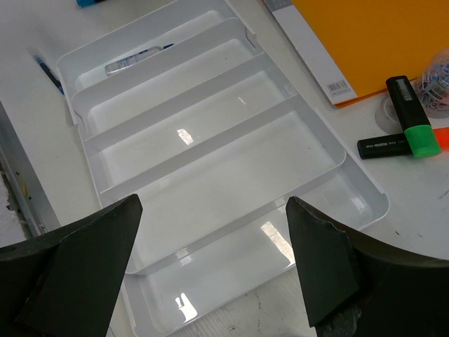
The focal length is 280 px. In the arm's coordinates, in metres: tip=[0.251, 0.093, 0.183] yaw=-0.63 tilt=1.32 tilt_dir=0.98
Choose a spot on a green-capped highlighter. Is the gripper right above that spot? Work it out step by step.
Green-capped highlighter: pixel (412, 117)
Going straight down, the gripper lands at: (237, 251)
Gap right in the image ~ 0.196 m
Gap up in the image ~ 0.134 m
Image right, in the arm's axes = (cos(yaw), sin(yaw)) = (cos(-0.63), sin(-0.63)) = (0.808, -0.589)
Image up, in the arm's axes = (-sin(yaw), cos(yaw)) = (0.589, 0.808)
Move = gap right * image right + gap up * image up = 0.196 * (0.808, -0.589) + 0.134 * (0.589, 0.808) = (0.237, -0.007) m
Target = tip + move = (0.251, 0.093) + (0.237, -0.007) = (0.488, 0.086) m
Length of the move = sqrt(0.237**2 + (-0.007)**2) = 0.237 m
Lined up (within 0.02 m)? 0.237 >= 0.02, so no
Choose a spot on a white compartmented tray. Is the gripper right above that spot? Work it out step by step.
White compartmented tray: pixel (201, 129)
Going straight down, the gripper lands at: (237, 251)
Gap right in the image ~ -0.046 m
Gap up in the image ~ 0.157 m
Image right, in the arm's axes = (cos(yaw), sin(yaw)) = (cos(-0.63), sin(-0.63)) = (0.808, -0.589)
Image up, in the arm's axes = (-sin(yaw), cos(yaw)) = (0.589, 0.808)
Move = gap right * image right + gap up * image up = -0.046 * (0.808, -0.589) + 0.157 * (0.589, 0.808) = (0.055, 0.154) m
Target = tip + move = (0.251, 0.093) + (0.055, 0.154) = (0.306, 0.247) m
Length of the move = sqrt(0.055**2 + 0.154**2) = 0.164 m
Lined up (within 0.02 m)? 0.164 >= 0.02, so no
